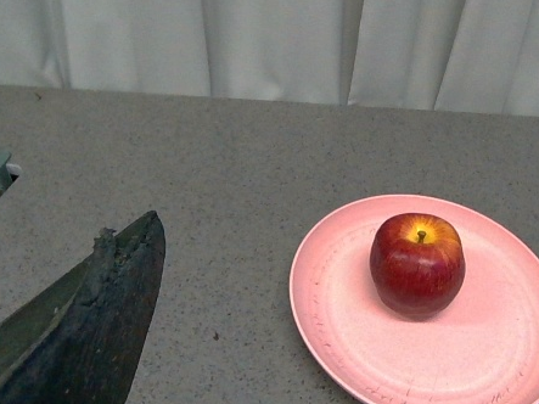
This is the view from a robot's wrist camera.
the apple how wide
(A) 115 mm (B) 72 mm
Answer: (B) 72 mm
